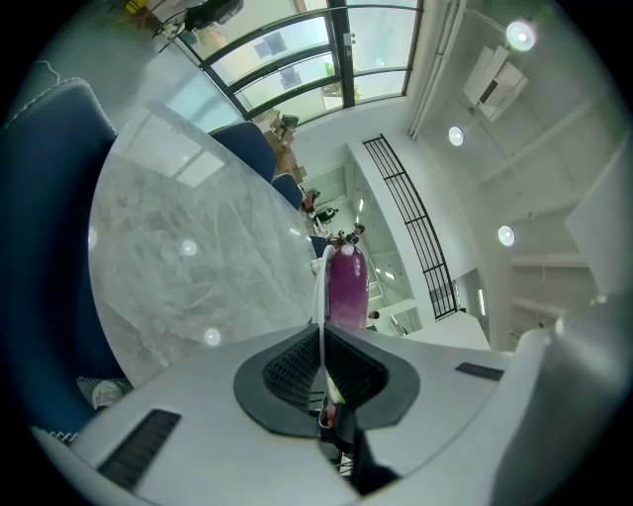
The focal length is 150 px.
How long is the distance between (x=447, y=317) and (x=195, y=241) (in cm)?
563.0

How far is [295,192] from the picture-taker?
104.9cm

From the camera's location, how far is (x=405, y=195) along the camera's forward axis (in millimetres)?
4081

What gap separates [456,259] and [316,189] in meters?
5.971

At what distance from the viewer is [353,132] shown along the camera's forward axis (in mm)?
3923

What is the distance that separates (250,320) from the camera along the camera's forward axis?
30.4cm

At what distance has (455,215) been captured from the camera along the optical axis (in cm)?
374.7

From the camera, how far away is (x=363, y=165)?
4265 mm

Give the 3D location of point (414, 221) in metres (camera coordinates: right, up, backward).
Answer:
(2.881, 0.909, -4.005)

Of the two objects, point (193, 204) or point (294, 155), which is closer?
point (193, 204)

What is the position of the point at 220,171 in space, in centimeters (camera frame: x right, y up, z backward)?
(-29.2, 24.0, -36.6)

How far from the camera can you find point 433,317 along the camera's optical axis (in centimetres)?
365.0

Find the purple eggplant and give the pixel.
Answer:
[347,286]

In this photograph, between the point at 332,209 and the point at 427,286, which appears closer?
the point at 427,286

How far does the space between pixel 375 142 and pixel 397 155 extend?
87.3cm

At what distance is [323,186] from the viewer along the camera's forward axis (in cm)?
633.1

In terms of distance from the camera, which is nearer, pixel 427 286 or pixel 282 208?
pixel 282 208

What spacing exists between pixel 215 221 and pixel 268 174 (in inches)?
21.44
